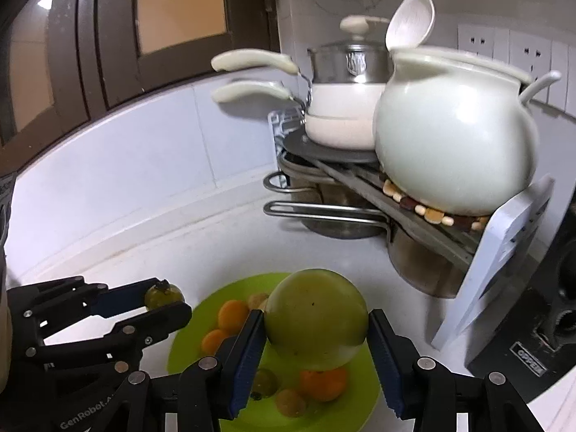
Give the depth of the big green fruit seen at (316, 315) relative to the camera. 95 millimeters
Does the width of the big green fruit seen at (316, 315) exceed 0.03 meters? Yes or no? yes
